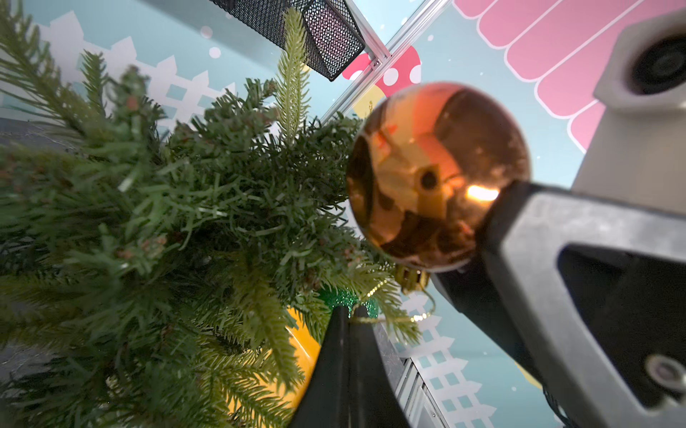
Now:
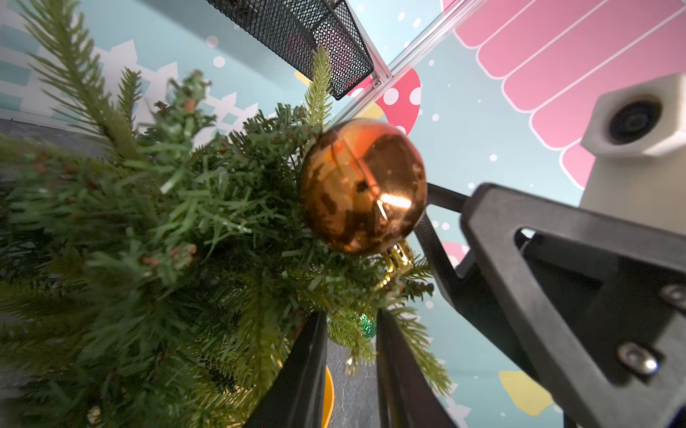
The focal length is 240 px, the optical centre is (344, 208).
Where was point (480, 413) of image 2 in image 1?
[490, 388]
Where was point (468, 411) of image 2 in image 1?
[479, 386]
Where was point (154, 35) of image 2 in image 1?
[151, 30]
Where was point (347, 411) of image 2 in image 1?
hidden
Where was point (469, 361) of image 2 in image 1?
[478, 338]
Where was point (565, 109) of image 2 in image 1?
[572, 74]
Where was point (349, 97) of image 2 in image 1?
[348, 80]
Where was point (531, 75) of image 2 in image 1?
[535, 41]
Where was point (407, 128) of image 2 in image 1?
hidden
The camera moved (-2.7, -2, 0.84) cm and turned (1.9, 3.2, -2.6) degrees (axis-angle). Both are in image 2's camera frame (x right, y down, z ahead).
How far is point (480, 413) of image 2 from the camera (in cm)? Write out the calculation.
Match in image 1: (490, 388)
Lens distortion: small, but non-square pixels can throw off triangulation
Depth ≈ 65.0 cm
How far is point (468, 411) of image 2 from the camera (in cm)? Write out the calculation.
Match in image 1: (479, 386)
Lens distortion: small, but non-square pixels can throw off triangulation
Depth ≈ 66.1 cm
